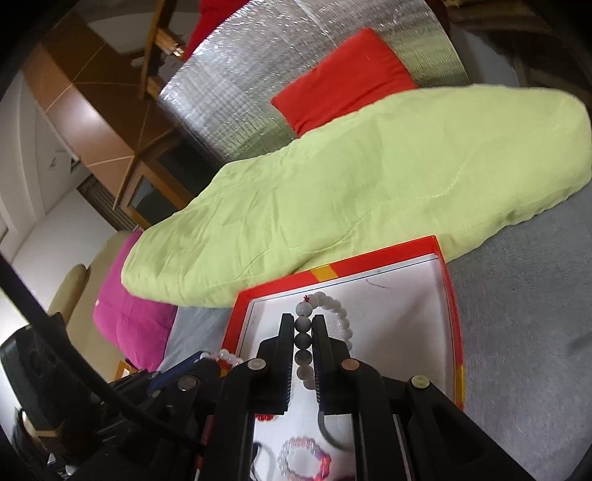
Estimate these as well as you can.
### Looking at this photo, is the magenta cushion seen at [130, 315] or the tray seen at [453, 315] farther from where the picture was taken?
The magenta cushion

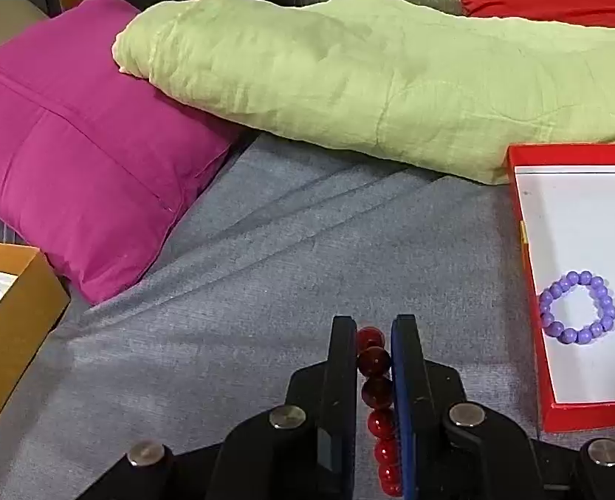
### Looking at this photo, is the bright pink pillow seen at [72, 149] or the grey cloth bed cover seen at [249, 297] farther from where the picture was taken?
The bright pink pillow

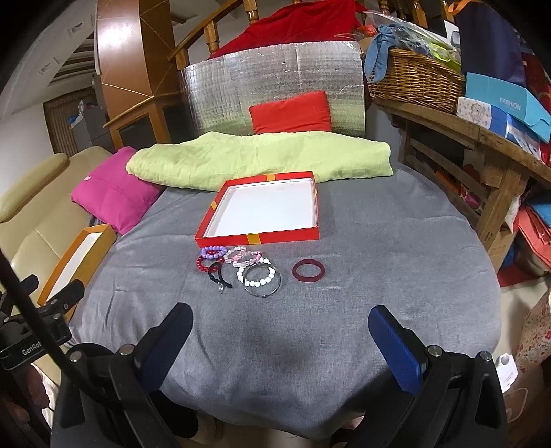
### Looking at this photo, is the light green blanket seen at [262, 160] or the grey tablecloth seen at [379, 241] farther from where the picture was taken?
The light green blanket

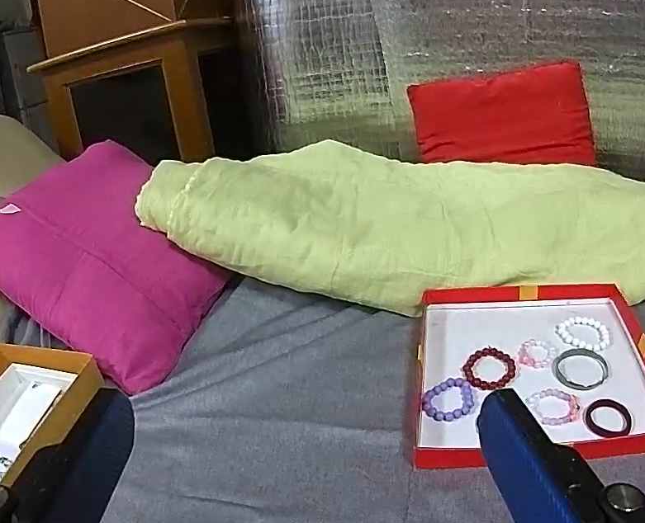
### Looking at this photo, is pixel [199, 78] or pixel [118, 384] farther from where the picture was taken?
Pixel [199, 78]

